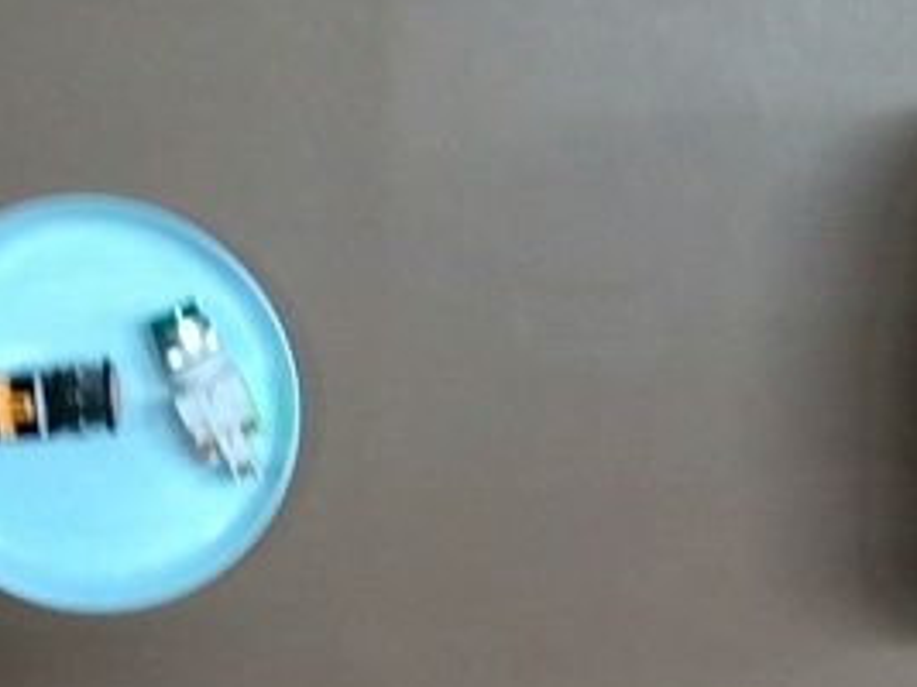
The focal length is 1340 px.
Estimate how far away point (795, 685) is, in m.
0.65
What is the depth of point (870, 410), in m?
0.62
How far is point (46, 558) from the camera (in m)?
0.62
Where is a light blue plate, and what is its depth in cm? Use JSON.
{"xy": [101, 520], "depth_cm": 61.3}
